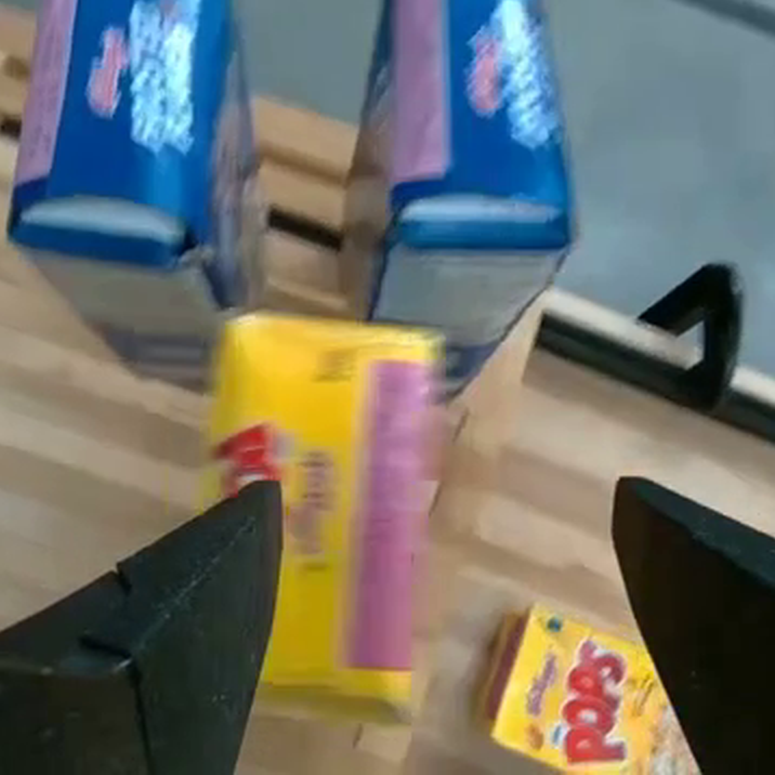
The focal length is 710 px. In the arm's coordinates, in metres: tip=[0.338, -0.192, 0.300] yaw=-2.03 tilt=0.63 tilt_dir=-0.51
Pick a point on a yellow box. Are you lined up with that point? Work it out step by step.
Yellow box: pixel (323, 505)
Spot straight below the gripper: (402, 549)
Offset right in the picture ~ -0.021 m
Offset up in the picture ~ 0.001 m
Picture right, in the arm's axes = (cos(yaw), sin(yaw)) = (cos(-2.03), sin(-2.03)) = (-0.443, -0.896)
Picture up, in the arm's axes = (-sin(yaw), cos(yaw)) = (0.896, -0.443)
Move = offset right * picture right + offset up * picture up = -0.021 * (-0.443, -0.896) + 0.001 * (0.896, -0.443) = (0.010, 0.018) m
Goal = tip + move = (0.338, -0.192) + (0.010, 0.018) = (0.348, -0.174) m
Length of the move = sqrt(0.010**2 + 0.018**2) = 0.021 m
Lined up (within 0.02 m)? 0.021 >= 0.02, so no
